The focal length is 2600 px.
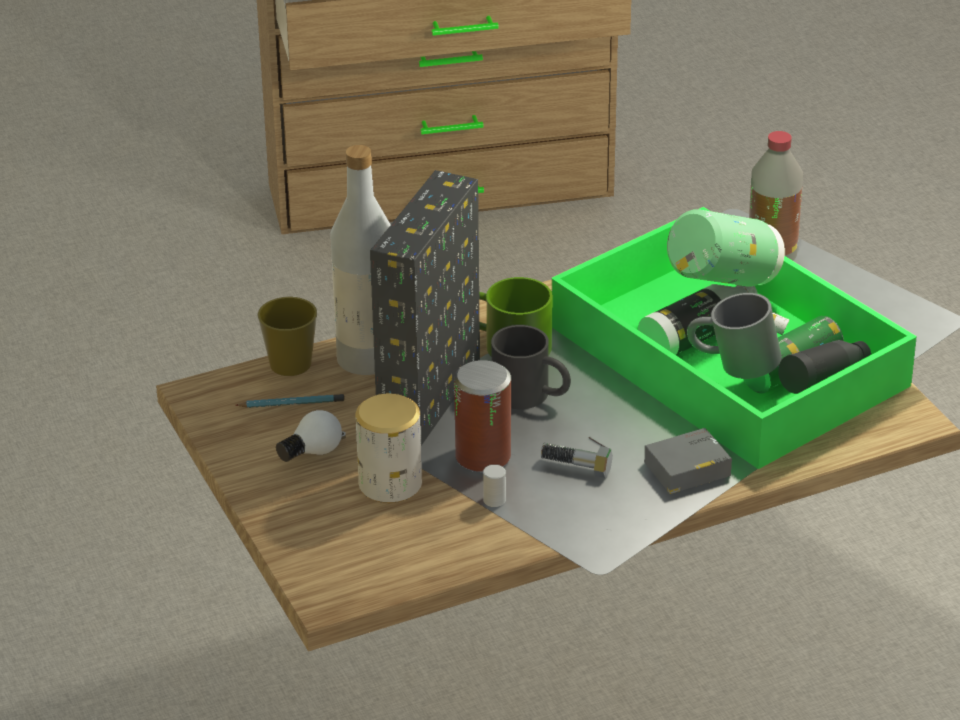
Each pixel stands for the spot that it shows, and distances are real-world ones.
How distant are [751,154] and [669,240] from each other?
1701 mm

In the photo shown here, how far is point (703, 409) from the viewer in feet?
10.197

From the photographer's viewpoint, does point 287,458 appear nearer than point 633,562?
Yes

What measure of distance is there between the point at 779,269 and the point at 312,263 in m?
1.480

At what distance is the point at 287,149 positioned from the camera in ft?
14.913

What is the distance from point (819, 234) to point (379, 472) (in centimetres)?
183.9

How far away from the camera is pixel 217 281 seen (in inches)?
178.70

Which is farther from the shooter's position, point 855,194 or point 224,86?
point 224,86

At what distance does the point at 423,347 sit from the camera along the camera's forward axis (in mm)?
3037

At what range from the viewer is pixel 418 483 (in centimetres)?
302.6

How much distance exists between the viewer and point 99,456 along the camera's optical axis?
162.91 inches

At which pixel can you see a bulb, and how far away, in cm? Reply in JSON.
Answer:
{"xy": [311, 436], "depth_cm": 306.2}

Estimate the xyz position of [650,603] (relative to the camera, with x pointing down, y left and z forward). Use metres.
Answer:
(0.360, -0.252, 3.839)

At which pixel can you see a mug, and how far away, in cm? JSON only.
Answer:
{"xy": [742, 335], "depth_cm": 308.3}

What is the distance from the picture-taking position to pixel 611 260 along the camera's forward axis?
10.860ft

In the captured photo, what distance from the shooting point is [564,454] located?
305.7cm

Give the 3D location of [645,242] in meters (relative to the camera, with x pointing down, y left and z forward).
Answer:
(-0.151, -0.213, 3.338)

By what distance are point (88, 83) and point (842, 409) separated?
2.401m
